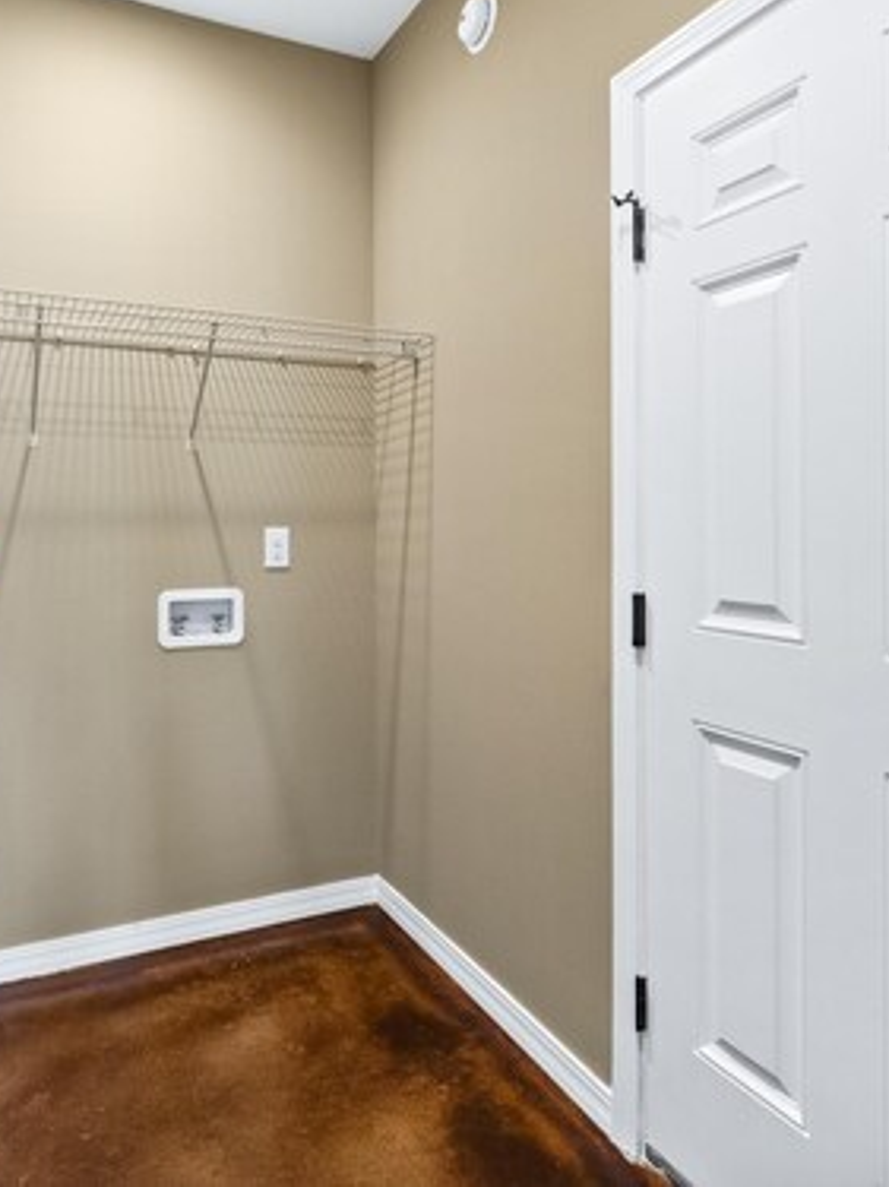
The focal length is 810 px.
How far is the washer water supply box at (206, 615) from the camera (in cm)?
236.9
